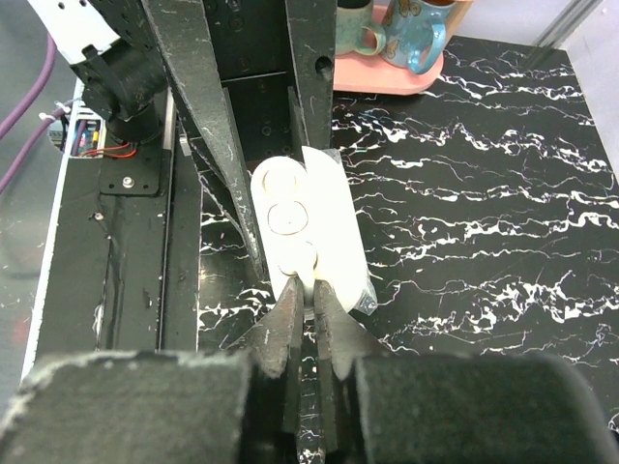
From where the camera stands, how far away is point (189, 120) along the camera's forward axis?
177mm

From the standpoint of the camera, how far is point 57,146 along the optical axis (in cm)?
47.7

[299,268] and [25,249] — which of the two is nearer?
[299,268]

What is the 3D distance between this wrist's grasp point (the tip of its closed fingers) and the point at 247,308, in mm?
322

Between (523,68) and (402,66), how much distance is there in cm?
29.6

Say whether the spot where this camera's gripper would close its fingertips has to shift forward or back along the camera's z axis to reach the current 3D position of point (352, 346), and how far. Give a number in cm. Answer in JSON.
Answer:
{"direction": "back", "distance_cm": 6.8}

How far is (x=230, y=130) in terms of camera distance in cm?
15.3

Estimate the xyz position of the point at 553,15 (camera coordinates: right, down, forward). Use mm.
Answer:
(471, -431, 734)

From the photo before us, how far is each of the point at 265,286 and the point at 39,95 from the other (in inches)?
15.56

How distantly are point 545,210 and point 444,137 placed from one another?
20.0 cm

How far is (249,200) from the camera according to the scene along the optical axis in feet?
0.505

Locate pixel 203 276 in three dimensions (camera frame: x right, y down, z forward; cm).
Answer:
(-13.2, 4.9, 45.7)

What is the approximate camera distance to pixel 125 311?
42.4 cm

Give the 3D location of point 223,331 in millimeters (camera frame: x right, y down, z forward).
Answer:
(-104, 110, 440)

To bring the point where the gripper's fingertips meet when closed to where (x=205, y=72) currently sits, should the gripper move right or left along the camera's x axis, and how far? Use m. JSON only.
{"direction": "left", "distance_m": 0.040}

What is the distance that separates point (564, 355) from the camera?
51.8 cm

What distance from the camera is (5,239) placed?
16.77 inches

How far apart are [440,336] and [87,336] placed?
41.9 cm

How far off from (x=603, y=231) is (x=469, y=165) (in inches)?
9.76

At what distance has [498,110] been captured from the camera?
663 millimetres

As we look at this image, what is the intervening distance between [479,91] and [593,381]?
492 millimetres

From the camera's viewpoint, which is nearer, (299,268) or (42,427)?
(42,427)

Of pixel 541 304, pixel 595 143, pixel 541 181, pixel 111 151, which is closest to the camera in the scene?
pixel 111 151

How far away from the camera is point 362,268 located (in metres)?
0.138

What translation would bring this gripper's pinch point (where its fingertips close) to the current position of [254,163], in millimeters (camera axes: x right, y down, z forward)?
(-30, -59, 59)

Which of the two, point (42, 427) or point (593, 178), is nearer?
point (42, 427)

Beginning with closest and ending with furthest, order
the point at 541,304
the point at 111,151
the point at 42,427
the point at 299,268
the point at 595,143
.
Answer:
the point at 42,427, the point at 299,268, the point at 111,151, the point at 541,304, the point at 595,143
